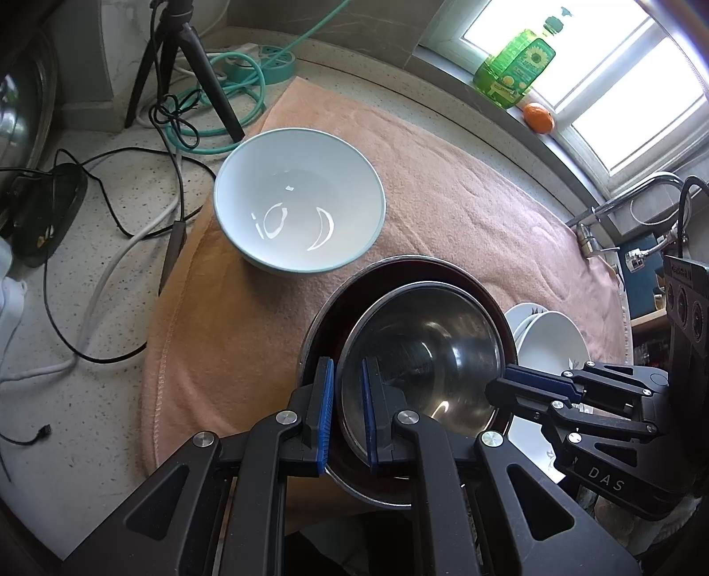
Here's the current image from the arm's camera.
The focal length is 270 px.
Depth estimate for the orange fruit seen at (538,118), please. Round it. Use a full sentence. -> The distance between the camera and the orange fruit seen at (538,118) comes out to 14 inches.
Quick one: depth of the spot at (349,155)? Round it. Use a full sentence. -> As far as I can tell, the spot at (349,155) is 7 inches from the camera.
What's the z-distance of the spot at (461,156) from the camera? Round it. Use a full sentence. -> The distance from the camera to the spot at (461,156) is 13 inches.
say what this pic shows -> A black gripper reaches over a kitchen counter with metal bowls, a white bowl and white dishes around a peach-coloured towel.
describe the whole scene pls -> A kitchen counter is seen from above, with a peach-coloured cloth spread over it and a white bowl and metal bowls in the middle. A bottle of green liquid and an orange round item sit on the windowsill near a faucet, with white dishes on the right. Cables and a black tripod are on the left, and black gripper arms come in from the bottom and right.
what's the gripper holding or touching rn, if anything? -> The gripper's jaws are at the rim of the shiny metal bowl, with one jaw on each side of it.
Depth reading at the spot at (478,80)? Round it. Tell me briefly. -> The depth at the spot at (478,80) is 14 inches.
